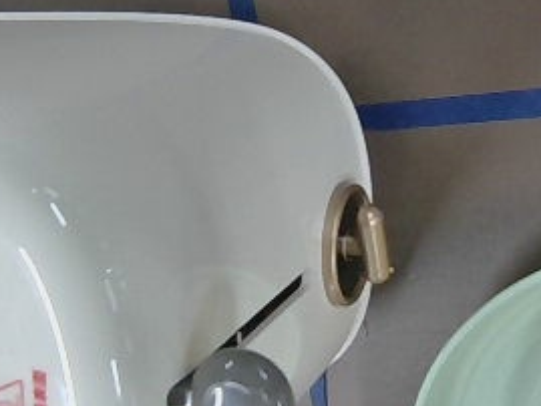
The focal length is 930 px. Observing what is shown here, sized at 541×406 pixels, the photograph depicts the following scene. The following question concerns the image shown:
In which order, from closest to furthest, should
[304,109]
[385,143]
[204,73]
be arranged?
[204,73]
[304,109]
[385,143]

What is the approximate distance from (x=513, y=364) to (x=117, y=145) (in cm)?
18.6

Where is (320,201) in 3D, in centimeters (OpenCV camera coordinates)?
(1.5, 0.0, 27.7)

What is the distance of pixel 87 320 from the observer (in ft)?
0.63

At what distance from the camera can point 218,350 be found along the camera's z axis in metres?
0.21

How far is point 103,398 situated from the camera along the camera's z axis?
0.20 m

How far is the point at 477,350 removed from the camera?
32.9 cm

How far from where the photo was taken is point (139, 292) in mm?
197

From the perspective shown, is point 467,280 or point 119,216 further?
point 467,280

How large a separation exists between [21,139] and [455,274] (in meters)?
0.19

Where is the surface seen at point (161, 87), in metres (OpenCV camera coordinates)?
(-0.028, -0.030, 0.241)

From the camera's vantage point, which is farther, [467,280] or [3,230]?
[467,280]

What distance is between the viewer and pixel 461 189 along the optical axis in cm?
32.3

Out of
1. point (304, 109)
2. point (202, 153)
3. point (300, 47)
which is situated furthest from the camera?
point (300, 47)

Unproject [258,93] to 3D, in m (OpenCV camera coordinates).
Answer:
(-0.003, -0.032, 0.270)

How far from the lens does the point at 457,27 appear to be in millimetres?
302

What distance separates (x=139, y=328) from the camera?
7.75 inches

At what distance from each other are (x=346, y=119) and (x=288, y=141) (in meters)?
0.04

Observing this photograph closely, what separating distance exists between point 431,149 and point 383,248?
0.166ft

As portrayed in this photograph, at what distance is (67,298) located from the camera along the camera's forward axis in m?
0.19

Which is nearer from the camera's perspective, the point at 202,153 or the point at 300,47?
the point at 202,153
